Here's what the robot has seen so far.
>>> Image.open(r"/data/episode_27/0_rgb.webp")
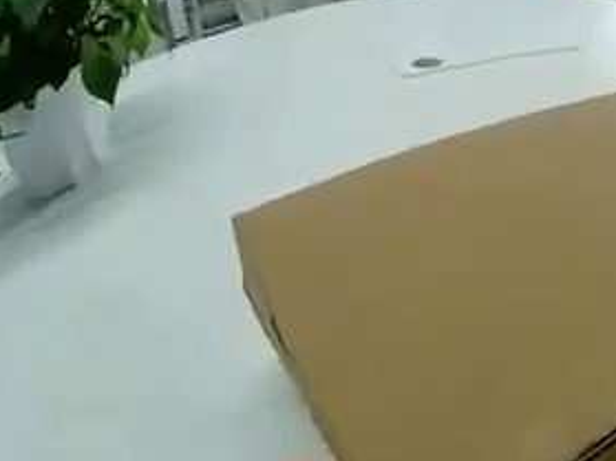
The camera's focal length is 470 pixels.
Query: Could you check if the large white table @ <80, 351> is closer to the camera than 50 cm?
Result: Yep.
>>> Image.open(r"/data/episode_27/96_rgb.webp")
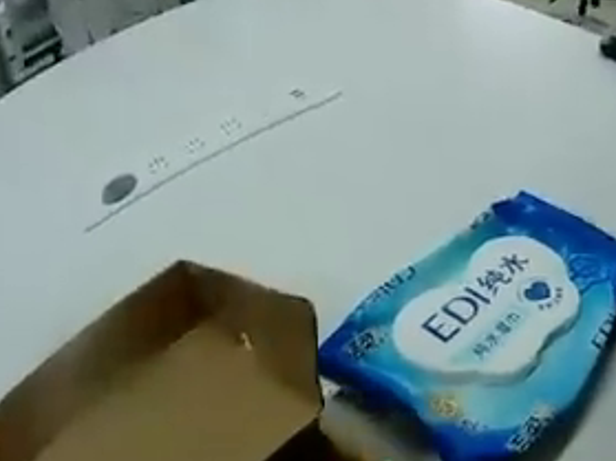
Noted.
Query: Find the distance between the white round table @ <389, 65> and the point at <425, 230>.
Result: 28.9 cm.
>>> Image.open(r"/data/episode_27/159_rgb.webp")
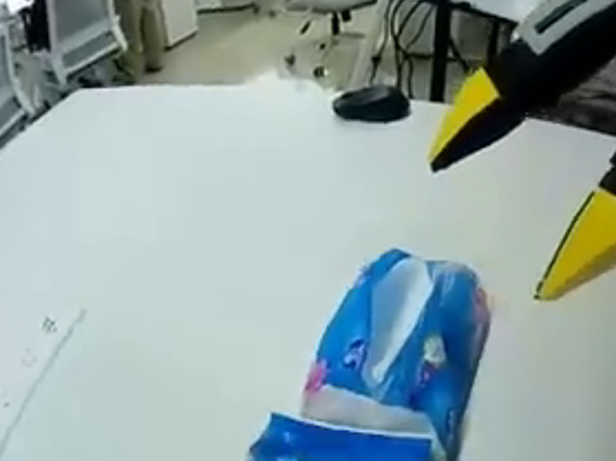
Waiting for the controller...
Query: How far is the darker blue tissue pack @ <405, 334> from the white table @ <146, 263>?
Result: 29.5 cm.
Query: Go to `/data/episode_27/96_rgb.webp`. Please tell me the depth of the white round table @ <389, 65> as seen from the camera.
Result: 53.6 cm.
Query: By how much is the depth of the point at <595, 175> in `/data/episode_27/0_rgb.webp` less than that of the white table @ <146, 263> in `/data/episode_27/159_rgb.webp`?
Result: 29.4 cm.
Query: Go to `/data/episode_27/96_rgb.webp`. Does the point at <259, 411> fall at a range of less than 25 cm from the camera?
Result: Yep.
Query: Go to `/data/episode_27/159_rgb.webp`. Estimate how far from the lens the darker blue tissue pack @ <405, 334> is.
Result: 26.6 cm.
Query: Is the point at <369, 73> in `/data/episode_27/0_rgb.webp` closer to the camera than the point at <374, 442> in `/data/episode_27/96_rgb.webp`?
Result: Nope.
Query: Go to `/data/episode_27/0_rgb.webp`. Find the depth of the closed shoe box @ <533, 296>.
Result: 12.3 cm.
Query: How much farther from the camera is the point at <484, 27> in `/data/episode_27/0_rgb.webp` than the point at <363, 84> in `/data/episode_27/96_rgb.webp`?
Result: 18.4 cm.
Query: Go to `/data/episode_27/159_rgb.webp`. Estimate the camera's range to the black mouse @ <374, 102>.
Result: 58.8 cm.
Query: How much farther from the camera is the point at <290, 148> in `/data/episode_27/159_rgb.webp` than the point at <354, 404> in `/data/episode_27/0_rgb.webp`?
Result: 45.8 cm.
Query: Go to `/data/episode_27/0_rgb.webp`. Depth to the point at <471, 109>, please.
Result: 44.1 cm.
